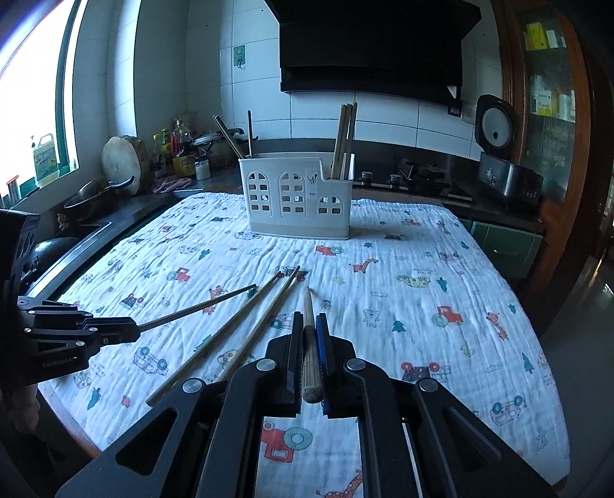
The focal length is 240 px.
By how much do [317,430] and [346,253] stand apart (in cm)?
27.0

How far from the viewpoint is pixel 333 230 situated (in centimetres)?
40.4

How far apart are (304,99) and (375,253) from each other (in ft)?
3.364

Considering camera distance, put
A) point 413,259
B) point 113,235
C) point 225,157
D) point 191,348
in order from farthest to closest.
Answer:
1. point 225,157
2. point 113,235
3. point 413,259
4. point 191,348

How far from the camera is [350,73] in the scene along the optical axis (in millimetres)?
834

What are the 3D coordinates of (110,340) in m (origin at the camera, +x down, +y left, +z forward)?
(0.065, 0.159, 0.135)

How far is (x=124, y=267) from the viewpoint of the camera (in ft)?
1.144

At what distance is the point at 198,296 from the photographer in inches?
11.37

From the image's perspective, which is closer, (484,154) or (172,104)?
(484,154)

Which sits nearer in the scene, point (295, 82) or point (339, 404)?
point (339, 404)

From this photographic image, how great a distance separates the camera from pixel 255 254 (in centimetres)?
36.9

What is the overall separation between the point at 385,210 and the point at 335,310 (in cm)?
35.4

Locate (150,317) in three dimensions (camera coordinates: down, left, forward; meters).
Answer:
(0.073, 0.201, 0.251)

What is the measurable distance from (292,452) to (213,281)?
0.245 metres

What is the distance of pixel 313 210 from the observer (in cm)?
38.9

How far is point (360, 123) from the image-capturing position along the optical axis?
3.351 feet

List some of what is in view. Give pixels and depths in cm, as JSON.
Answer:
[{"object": "white utensil caddy", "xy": [297, 195], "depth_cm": 37.8}, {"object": "gas hob", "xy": [418, 178], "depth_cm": 83.4}]

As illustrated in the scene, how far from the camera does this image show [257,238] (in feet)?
1.386
